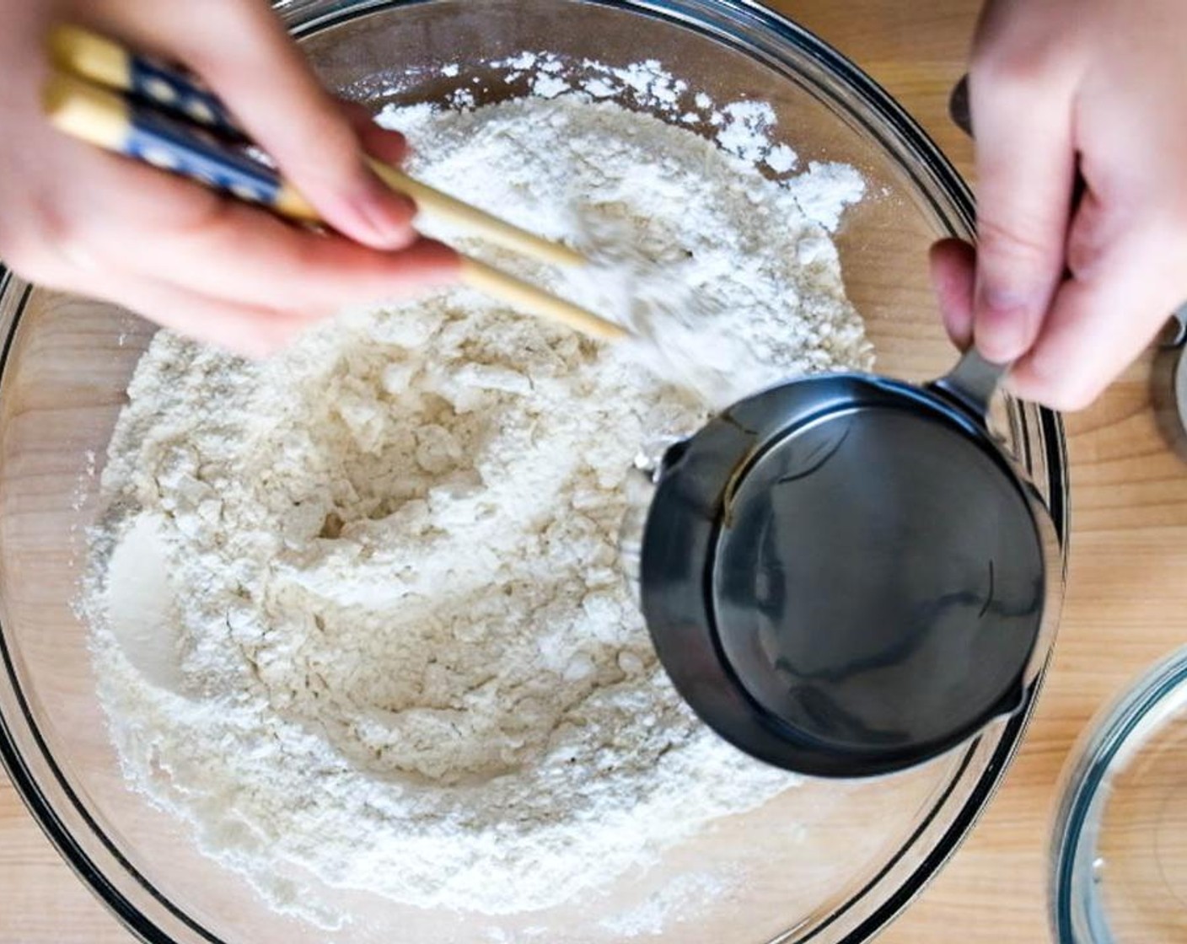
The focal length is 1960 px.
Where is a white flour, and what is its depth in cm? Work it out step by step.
Location: (453, 536)
Edge pixels: (234, 868), (738, 114)
Span in the image = √((738 - 234)² + (868 - 114)²) = 907 px
Real span ≈ 22.0 cm
Distance from the camera = focal length · real span / span in the image = 1960 · 22.0 / 907 = 47.5 cm
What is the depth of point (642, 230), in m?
0.482
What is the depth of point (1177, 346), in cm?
47.8
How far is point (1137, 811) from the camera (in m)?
0.495
